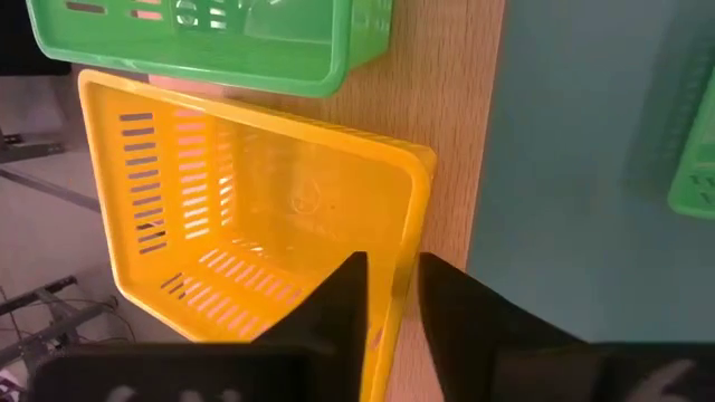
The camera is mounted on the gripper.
Question for the scene: gripper goes 160 mm ahead in its facing direction — is the green basket at (690, 197) still beyond it? Format: JSON
Answer:
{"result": false}
How far does the TCP still need to travel forward to reach the level of the yellow basket at (249, 191) (mm)? Format: JSON
Answer:
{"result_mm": 105}
Looking at the gripper, is the yellow basket at (249, 191) off to its left or its right? Format: JSON
Answer:
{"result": "left"}
How far do I need to slide sideways to line up with the green basket at (690, 197) (mm)? Format: JSON Use signs: + is right.
Answer:
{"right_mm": 179}
